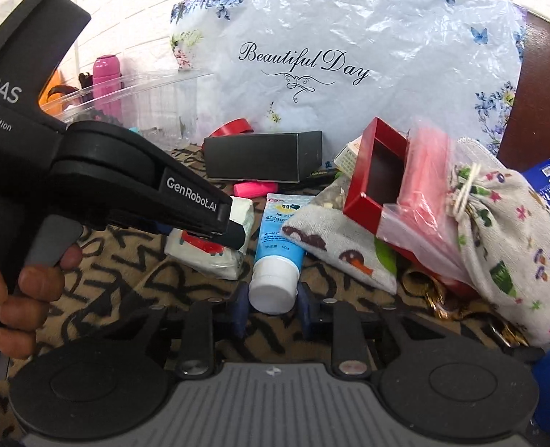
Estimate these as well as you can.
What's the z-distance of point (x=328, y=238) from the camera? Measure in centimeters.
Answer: about 17.4 centimeters
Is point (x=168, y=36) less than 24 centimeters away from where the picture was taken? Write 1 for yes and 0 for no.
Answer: 0
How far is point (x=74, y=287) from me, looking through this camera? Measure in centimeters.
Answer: about 16.8 centimeters
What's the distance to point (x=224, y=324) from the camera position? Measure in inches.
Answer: about 3.6 inches
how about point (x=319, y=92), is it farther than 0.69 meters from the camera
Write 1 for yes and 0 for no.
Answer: 0
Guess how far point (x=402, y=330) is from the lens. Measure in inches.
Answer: about 2.8 inches
